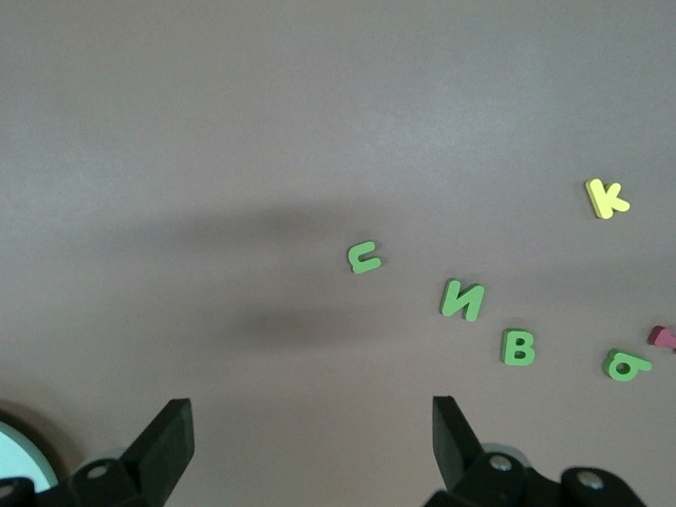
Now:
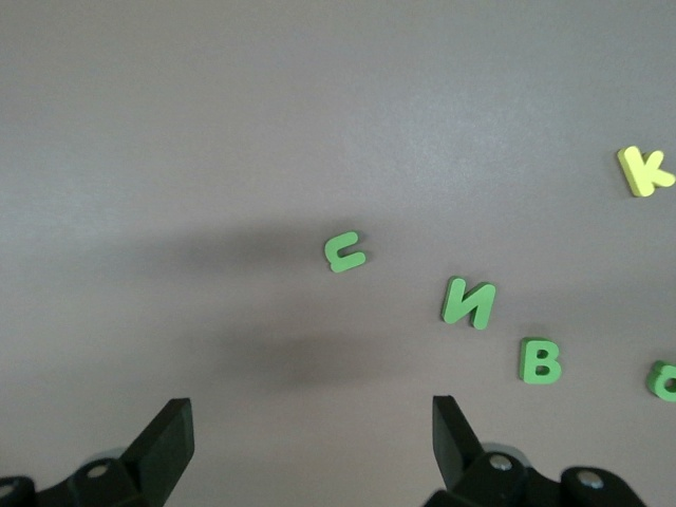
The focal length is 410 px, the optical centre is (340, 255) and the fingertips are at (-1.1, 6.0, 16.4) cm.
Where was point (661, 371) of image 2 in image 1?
[614, 357]
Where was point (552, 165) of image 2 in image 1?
[533, 191]
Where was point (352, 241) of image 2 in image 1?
[370, 249]
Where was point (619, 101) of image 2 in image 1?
[587, 142]
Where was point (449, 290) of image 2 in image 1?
[447, 290]
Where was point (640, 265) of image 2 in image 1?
[600, 273]
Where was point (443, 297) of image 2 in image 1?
[441, 295]
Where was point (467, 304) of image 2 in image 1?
[461, 301]
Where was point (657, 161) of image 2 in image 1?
[616, 191]
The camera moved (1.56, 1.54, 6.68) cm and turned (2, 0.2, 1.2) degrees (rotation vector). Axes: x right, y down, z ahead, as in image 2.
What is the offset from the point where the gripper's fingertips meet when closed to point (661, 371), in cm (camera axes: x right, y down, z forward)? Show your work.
In image 1: (614, 357)
Lens distortion: small
Corrected for the turn = (614, 357) rotated by (-2, -0.2, -1.2) degrees = (617, 366)
Shift in x = 617 - 661 = -44 px
Pixels from centre = 617 - 340 = 277 px
Depth = (focal length * move right - pixels from centre * move ahead) / shift = (410 * 1.56 - 277 * 6.68) / (-44) = (639.6 - 1850.36) / (-44) = -1210.76 / (-44) = 27.5 cm
Right of the camera: about 21.8 cm
Down from the camera: about 7.9 cm
From the fingertips = (right, down, depth) - fingertips = (21.8, 7.9, 27.5) - (-1.1, 6.0, 16.4) = (22.9, 1.9, 11.1) cm
If I closed now, would that point be between the fingertips? no
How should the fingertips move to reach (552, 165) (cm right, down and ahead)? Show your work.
In image 1: (533, 191)
Lens distortion: small
Corrected for the turn = (533, 191) rotated by (-2, -0.2, -1.2) degrees = (529, 202)
Shift in y = 202 - 165 = 37 px
Pixels from centre = 202 - 255 = -53 px
Depth = (focal length * move down - pixels from centre * move ahead) / shift = (410 * 1.54 - (-53) * 6.68) / 37 = (631.4 - (-354.04)) / 37 = 985.44 / 37 = 26.6 cm
Right of the camera: about 13.9 cm
Down from the camera: about -5.9 cm
From the fingertips = (right, down, depth) - fingertips = (13.9, -5.9, 26.6) - (-1.1, 6.0, 16.4) = (15.0, -11.9, 10.2) cm
If I closed now, would that point be between the fingertips? no
